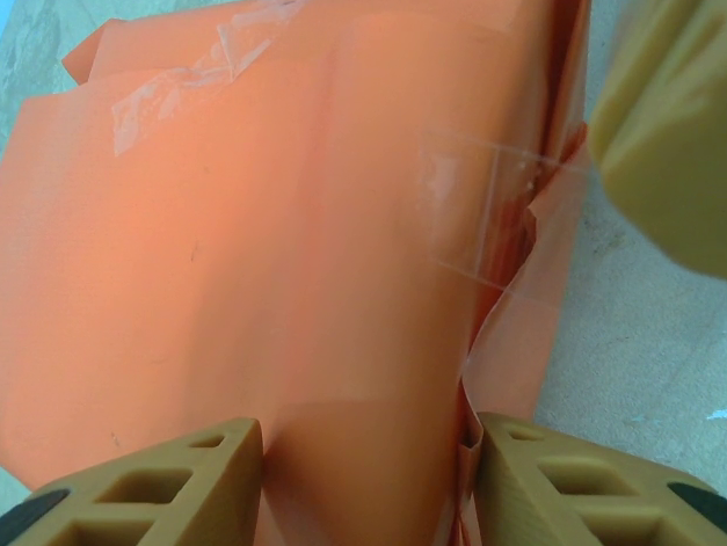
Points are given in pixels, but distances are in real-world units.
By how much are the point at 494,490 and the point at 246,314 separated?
0.06m

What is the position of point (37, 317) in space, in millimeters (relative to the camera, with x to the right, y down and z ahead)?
(-101, 14, 137)

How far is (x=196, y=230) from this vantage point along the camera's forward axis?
0.365 ft

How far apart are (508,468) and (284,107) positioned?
85 millimetres

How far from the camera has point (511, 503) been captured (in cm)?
6.8

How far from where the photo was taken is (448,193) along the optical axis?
0.253 ft

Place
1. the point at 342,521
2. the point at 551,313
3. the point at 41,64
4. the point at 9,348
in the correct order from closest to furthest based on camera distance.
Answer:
the point at 342,521, the point at 551,313, the point at 9,348, the point at 41,64

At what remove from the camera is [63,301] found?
0.13 meters

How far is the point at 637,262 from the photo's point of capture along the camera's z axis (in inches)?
4.99

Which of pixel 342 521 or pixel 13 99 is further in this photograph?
pixel 13 99

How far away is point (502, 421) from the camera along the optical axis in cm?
8.6

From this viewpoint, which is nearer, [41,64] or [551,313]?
[551,313]

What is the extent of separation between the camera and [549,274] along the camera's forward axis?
0.11 metres

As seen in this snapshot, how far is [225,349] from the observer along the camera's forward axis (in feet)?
0.34

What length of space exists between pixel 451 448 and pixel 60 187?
5.55 inches

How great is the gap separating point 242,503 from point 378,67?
0.08 metres

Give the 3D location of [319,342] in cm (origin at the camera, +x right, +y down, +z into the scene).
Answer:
(-0.8, 1.3, 8.3)

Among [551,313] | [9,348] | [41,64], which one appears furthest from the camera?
[41,64]

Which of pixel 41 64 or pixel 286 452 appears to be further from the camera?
pixel 41 64

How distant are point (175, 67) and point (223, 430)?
99mm

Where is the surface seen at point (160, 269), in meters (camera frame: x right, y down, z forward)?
(-0.052, -0.001, 0.115)

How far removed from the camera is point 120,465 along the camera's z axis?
0.07m

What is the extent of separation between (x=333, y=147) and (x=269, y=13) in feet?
0.17
